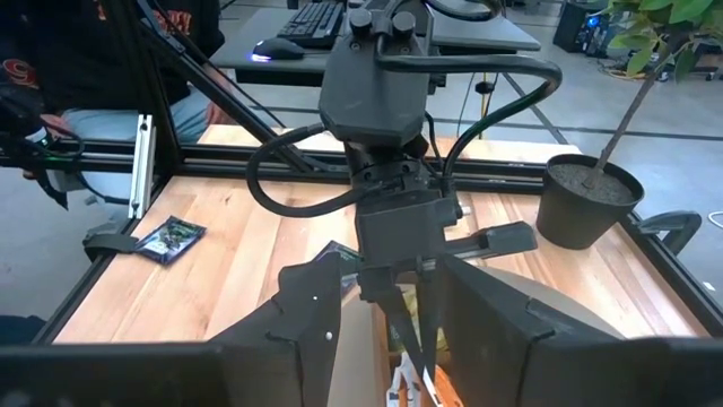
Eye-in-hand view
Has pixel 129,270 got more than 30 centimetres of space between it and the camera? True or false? True
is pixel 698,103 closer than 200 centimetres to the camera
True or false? False
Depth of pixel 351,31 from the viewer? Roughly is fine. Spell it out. Twenty-one centimetres
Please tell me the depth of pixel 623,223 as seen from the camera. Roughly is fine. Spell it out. Fifty-six centimetres
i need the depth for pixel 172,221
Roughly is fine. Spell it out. Fifty-two centimetres
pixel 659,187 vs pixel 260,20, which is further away Pixel 659,187
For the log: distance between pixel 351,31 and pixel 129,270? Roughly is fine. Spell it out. Forty-one centimetres
